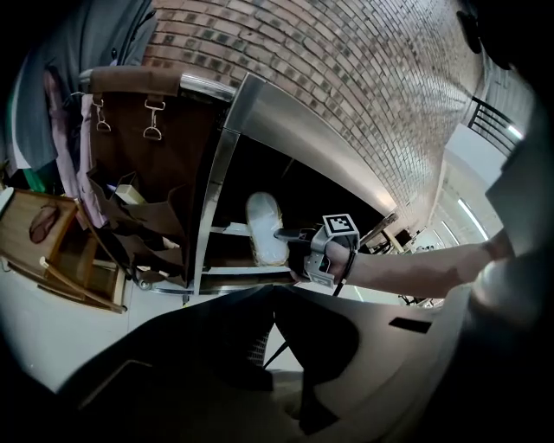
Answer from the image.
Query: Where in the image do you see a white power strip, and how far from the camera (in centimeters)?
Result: I'd need a view that shows the white power strip, and this one doesn't.
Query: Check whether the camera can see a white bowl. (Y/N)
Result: N.
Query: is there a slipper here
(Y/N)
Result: Y.
